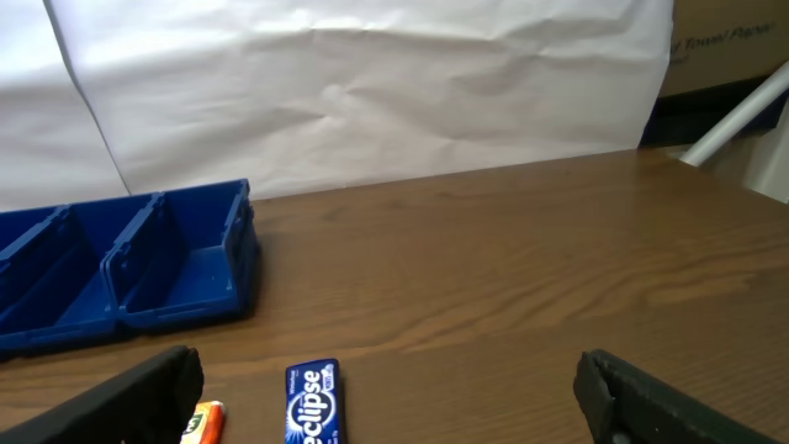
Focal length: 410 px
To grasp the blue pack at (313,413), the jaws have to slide left.
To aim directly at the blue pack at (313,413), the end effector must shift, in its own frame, down.
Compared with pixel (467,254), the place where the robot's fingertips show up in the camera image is lower.
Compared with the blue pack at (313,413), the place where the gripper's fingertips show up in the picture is higher.
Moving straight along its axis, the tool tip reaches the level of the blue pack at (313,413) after 0.10 m.
